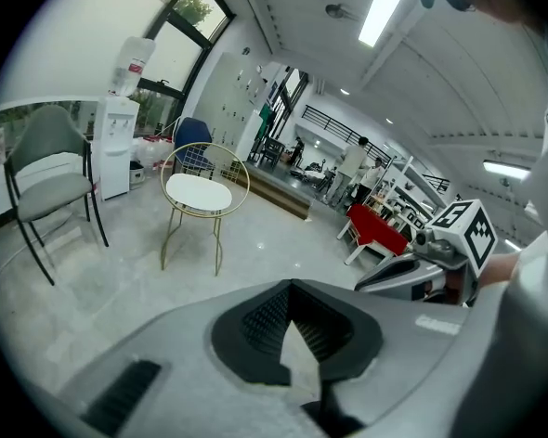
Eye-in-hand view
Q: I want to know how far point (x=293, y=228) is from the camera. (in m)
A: 1.94 meters
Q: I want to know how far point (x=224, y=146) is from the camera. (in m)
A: 2.02 meters
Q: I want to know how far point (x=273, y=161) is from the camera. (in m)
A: 3.76 meters
